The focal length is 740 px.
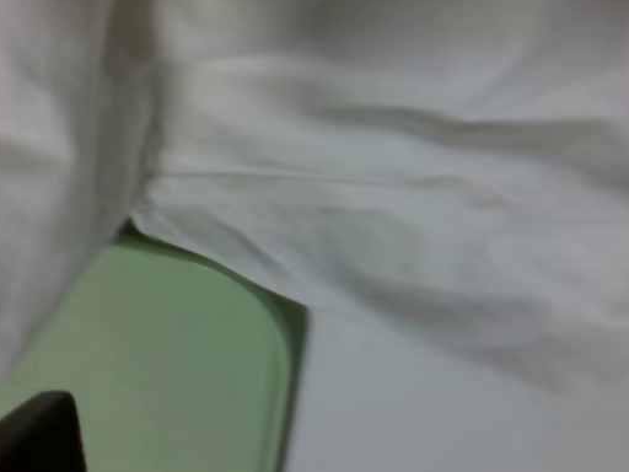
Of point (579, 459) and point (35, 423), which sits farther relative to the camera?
point (579, 459)

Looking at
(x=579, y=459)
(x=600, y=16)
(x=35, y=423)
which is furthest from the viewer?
(x=579, y=459)

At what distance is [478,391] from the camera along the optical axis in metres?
0.233

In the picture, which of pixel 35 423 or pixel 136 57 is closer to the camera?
pixel 35 423

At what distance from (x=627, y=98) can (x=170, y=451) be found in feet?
0.600

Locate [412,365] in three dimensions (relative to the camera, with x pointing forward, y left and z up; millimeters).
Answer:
(232, -31, -41)

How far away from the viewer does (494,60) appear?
0.189 m

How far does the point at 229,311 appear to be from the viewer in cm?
23.1

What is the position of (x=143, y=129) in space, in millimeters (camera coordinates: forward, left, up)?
(205, 47, 29)

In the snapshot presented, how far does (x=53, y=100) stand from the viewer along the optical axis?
0.518ft

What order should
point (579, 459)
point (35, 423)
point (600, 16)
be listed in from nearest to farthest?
1. point (35, 423)
2. point (600, 16)
3. point (579, 459)

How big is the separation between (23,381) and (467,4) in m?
0.185

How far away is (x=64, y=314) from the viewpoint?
0.240 metres

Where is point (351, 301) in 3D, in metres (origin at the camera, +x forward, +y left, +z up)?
(0.224, -0.011, -0.020)

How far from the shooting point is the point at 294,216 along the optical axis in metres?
0.216

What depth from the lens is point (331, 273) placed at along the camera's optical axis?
22.1 centimetres

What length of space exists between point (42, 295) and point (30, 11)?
70 millimetres

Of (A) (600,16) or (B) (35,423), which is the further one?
(A) (600,16)

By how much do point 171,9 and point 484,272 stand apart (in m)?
0.111

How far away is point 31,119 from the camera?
0.523 feet

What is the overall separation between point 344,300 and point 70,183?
0.090m

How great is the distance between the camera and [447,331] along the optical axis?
224mm

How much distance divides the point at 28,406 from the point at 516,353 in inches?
5.96
